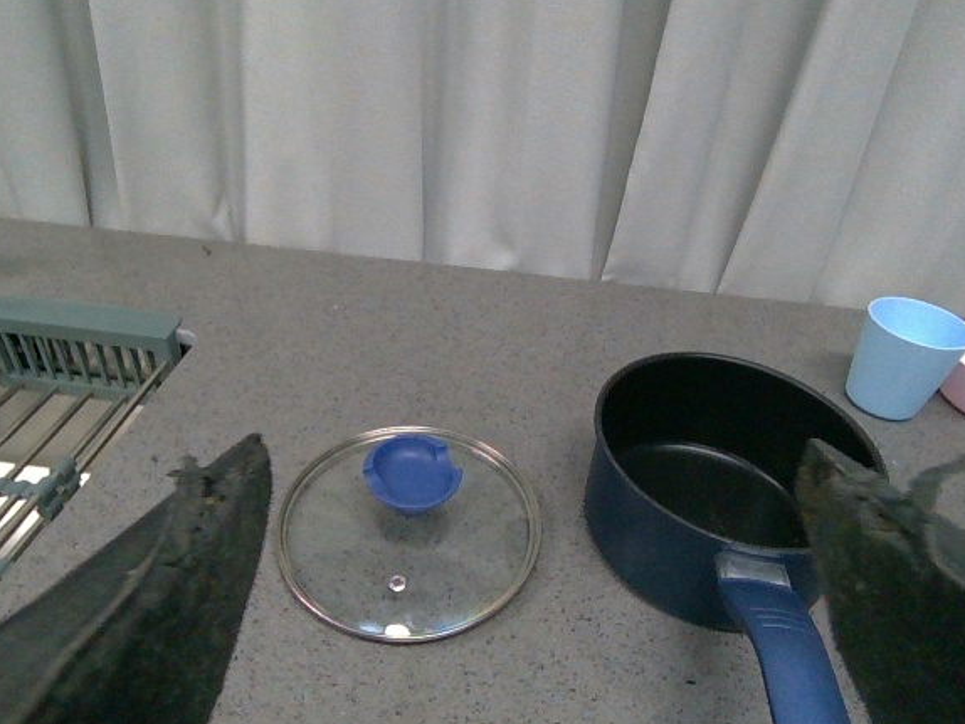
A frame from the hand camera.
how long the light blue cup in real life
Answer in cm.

I'd guess 10.2 cm.

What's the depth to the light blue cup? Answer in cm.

Estimated at 50.9 cm.

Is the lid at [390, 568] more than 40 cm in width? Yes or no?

No

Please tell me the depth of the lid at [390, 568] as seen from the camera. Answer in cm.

Maybe 40.7 cm.

